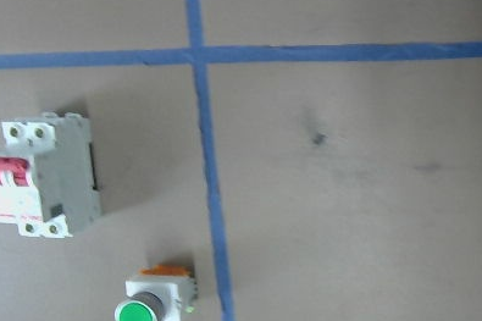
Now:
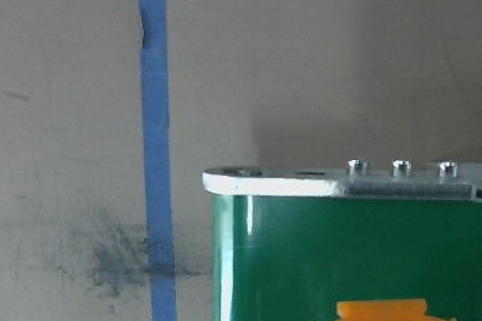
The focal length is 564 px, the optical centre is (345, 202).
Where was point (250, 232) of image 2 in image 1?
out of view
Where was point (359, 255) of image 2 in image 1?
out of view
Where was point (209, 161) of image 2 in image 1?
out of view
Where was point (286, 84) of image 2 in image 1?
out of view
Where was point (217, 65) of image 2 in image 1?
out of view
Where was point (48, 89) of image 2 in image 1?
out of view
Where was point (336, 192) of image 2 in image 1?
out of view
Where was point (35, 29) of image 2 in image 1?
out of view
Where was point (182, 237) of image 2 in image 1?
out of view
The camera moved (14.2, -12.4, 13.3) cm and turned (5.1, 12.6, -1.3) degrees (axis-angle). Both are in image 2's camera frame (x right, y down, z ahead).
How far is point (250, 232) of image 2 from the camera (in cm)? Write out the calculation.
Same point in image 1: out of view, so can't triangulate
Depth by eye ≈ 16.9 cm
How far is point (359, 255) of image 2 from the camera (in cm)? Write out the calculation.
Same point in image 1: out of view, so can't triangulate
Depth by eye ≈ 17.4 cm
